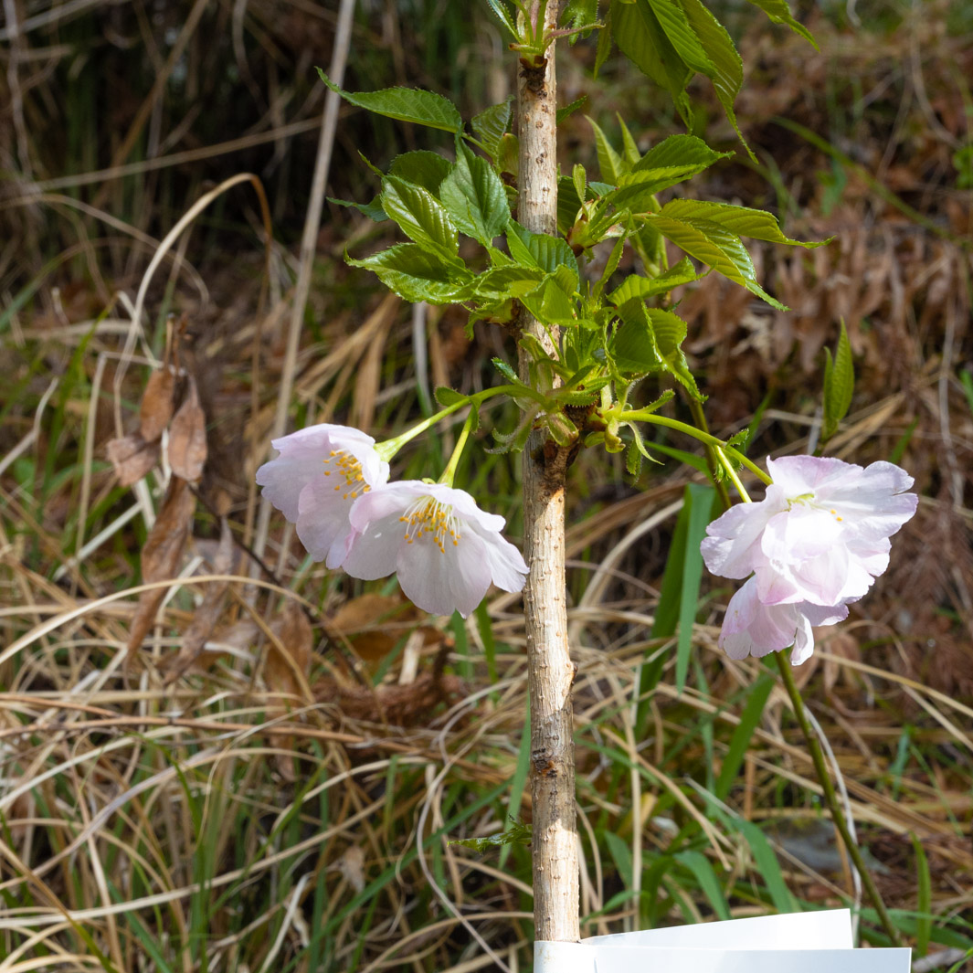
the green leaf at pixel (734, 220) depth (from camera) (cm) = 31
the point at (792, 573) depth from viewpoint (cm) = 30
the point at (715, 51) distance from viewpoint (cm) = 32
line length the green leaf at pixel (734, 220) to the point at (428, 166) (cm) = 7
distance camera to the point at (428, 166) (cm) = 32
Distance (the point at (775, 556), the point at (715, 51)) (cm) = 12
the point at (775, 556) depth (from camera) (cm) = 30
